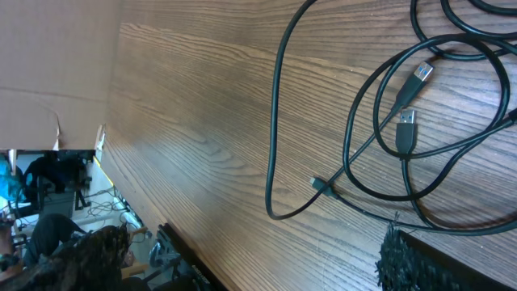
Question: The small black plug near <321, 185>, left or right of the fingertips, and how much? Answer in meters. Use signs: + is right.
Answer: +0.074

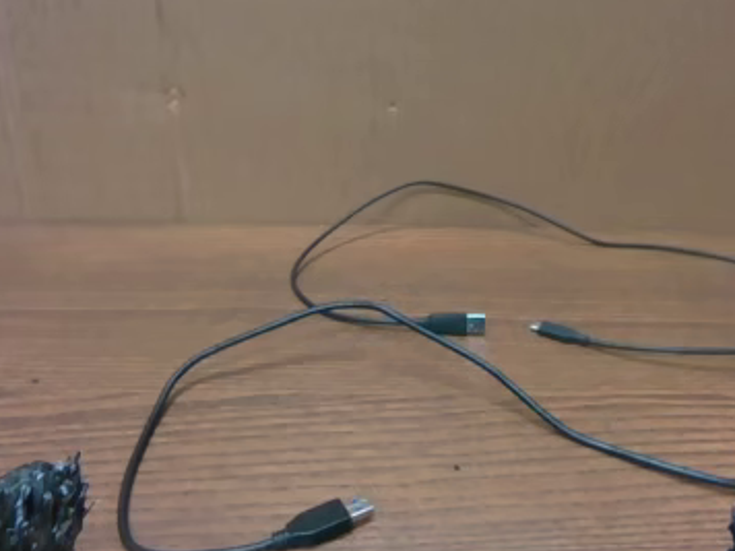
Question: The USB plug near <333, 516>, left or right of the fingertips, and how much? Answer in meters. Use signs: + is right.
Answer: -0.038

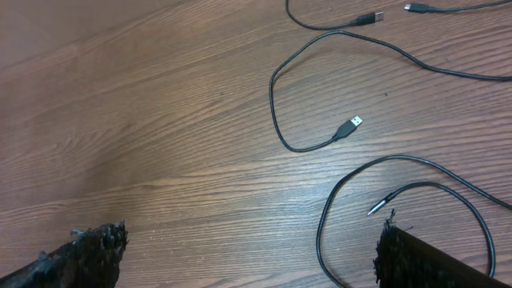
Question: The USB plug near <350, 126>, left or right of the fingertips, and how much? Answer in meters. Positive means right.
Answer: +0.136

